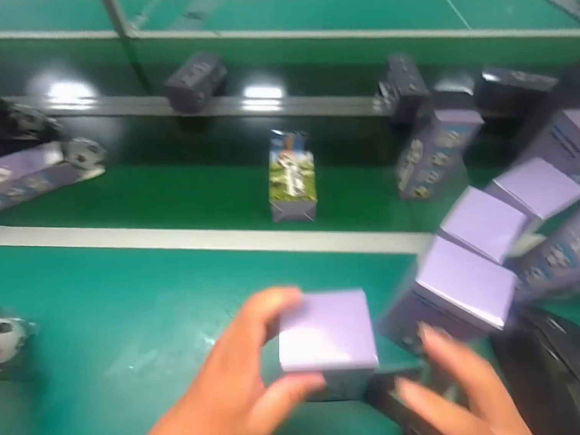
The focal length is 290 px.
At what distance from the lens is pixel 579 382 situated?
323 mm

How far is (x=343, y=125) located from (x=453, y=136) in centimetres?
49.6

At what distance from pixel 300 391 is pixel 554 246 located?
0.376 meters

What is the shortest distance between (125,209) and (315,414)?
0.737m

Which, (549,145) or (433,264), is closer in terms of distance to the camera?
(433,264)

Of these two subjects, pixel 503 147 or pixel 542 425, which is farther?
pixel 503 147

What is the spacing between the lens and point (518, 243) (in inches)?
17.01

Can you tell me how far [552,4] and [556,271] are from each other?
4.424ft

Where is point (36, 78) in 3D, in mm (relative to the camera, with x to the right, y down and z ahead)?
(-1607, -883, 1819)

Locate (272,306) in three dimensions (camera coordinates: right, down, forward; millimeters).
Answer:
(-15, 75, 239)

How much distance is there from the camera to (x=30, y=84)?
71.45 inches

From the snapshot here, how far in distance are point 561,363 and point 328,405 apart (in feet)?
0.969

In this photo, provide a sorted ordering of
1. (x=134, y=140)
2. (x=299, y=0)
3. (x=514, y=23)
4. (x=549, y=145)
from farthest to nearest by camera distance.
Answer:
(x=299, y=0) → (x=514, y=23) → (x=134, y=140) → (x=549, y=145)

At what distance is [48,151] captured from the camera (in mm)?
592

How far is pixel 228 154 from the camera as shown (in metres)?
0.916

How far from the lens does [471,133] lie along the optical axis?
44.1 cm

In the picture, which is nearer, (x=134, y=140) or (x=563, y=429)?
(x=563, y=429)

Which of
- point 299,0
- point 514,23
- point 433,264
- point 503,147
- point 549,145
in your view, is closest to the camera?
point 433,264

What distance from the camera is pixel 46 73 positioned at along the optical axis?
1.842m

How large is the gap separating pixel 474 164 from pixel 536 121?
13.9cm

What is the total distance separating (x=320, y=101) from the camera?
907mm

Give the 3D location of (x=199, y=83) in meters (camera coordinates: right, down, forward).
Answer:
(-0.225, -0.334, 0.716)

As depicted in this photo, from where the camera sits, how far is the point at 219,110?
839 mm
